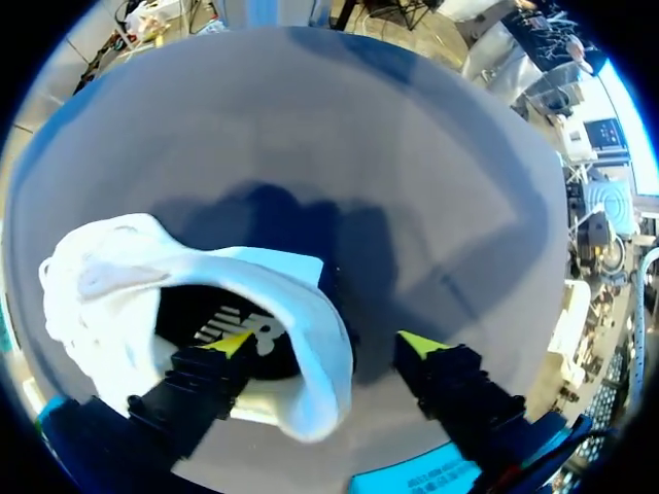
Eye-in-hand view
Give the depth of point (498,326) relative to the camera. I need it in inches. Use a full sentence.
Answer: From the lens, point (498,326) is about 9.2 in away.
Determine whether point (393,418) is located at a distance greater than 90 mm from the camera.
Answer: Yep
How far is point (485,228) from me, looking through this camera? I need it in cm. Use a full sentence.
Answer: From the lens, point (485,228) is about 21.2 cm away.
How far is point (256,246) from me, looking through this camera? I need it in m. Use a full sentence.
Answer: From the viewpoint of this photo, point (256,246) is 0.164 m away.
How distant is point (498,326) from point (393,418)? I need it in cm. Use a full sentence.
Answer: The estimated distance from point (498,326) to point (393,418) is 19.9 cm.
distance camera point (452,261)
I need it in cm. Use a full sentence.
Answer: The estimated depth of point (452,261) from the camera is 20.3 cm.
